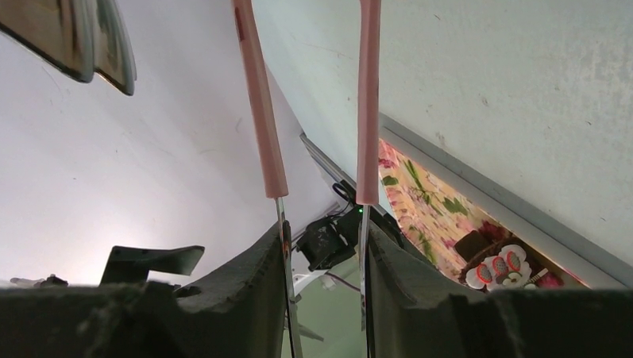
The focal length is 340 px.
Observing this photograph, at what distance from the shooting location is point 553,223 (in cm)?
20.1

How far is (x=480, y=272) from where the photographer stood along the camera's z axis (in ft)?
0.729

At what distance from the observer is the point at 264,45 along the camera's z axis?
23.20 inches

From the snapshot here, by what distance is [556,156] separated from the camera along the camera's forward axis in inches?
6.57

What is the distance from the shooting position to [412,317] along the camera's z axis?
60 mm

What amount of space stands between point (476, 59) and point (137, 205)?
800 millimetres

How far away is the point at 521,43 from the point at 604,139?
0.053 meters

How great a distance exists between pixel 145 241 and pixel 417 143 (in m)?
0.770

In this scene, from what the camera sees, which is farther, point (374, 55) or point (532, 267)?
point (532, 267)

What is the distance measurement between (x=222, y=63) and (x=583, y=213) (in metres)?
0.690

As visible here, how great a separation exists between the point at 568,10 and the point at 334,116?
36.8 cm

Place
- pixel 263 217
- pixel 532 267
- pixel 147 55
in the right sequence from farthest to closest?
pixel 263 217, pixel 147 55, pixel 532 267

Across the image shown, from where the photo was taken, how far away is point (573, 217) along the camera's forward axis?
18.3 cm

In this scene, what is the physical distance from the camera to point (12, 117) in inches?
23.94

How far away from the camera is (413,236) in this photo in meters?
0.477

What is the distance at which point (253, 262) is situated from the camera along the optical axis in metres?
0.093

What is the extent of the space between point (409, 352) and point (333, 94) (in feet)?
1.272

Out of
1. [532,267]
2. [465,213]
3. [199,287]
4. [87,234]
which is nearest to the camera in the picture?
[199,287]

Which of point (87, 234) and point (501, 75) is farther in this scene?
point (87, 234)

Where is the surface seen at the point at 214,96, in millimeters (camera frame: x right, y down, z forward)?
(-220, -179, 747)

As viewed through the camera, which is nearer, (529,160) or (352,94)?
(529,160)

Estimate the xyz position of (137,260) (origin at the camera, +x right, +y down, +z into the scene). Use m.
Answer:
(-0.224, 0.102, 0.431)

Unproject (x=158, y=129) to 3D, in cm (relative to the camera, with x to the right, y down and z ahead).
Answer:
(-33.4, -10.4, 72.9)
